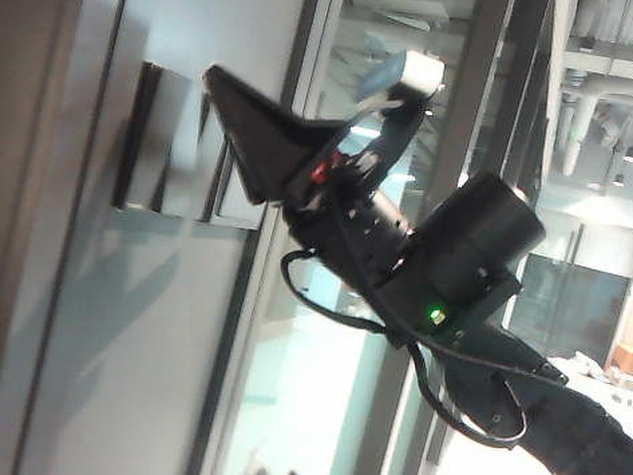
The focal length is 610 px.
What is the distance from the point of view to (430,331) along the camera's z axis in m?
0.372

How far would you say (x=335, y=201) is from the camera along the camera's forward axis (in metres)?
0.347

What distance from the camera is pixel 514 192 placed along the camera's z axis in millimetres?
376

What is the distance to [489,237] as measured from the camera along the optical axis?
1.204ft

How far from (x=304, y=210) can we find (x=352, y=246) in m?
0.035

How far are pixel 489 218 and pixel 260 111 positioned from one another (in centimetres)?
15.1

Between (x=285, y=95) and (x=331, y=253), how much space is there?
0.263 metres

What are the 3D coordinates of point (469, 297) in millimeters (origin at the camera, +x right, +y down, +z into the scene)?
(94, 37, 370)

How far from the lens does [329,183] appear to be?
347 mm

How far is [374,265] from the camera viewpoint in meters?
0.363

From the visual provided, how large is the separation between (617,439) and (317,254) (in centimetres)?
21.5

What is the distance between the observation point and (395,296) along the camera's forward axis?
0.371 meters

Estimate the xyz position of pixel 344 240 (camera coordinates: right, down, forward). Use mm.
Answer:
(16, 2, 354)

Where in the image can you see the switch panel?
(166, 137)

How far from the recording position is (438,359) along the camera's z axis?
0.373m
